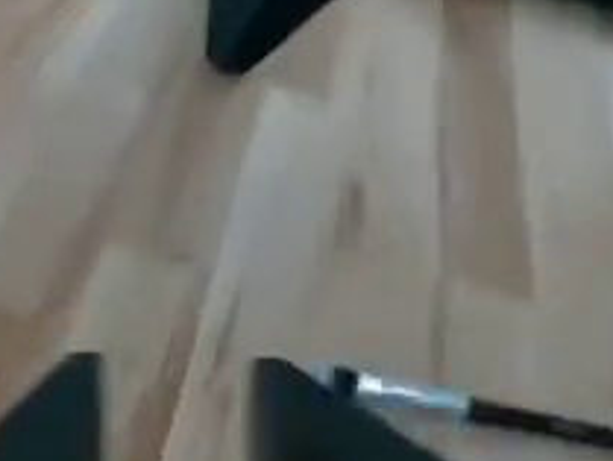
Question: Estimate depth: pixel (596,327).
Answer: 43.8 cm

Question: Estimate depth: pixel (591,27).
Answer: 66.0 cm

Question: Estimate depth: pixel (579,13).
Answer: 67.1 cm

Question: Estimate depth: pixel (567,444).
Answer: 38.0 cm

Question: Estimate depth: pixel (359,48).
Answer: 55.4 cm

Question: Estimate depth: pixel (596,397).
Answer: 40.5 cm

